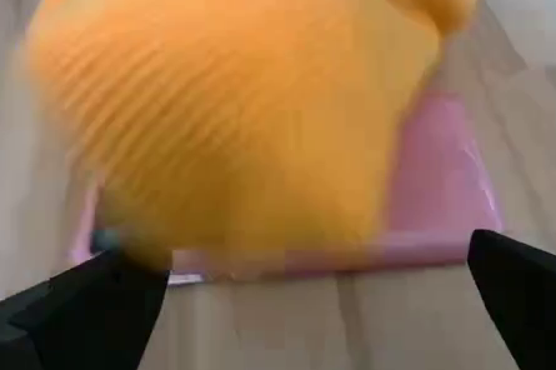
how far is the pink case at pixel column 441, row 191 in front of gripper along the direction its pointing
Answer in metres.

Something like 0.05 m.

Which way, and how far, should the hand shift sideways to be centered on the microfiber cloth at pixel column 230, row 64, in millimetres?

About 20 mm left.

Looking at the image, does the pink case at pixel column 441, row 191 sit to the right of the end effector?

yep

